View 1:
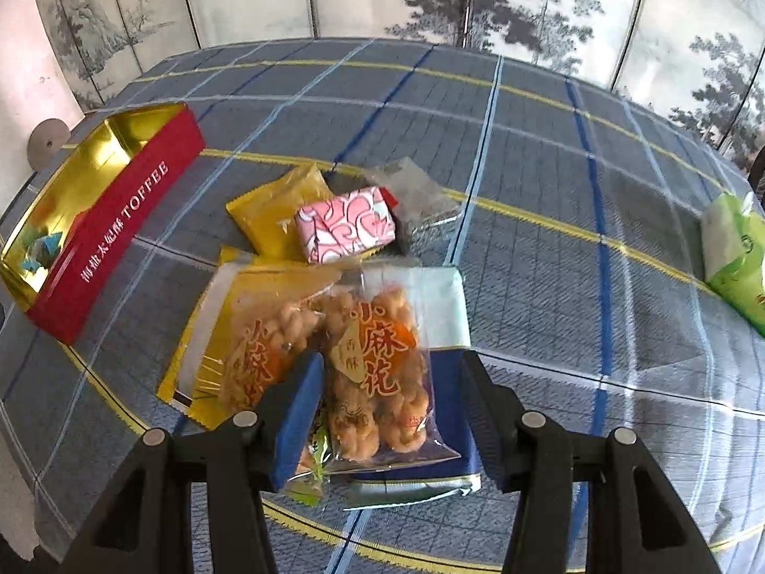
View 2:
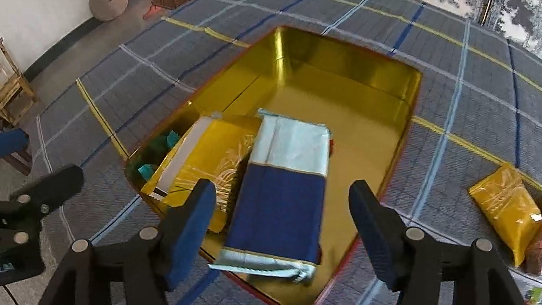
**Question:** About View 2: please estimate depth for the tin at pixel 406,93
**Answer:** 24.7 cm

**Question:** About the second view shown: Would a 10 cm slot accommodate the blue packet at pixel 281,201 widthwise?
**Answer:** yes

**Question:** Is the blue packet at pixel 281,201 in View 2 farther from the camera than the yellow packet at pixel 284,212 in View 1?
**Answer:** no

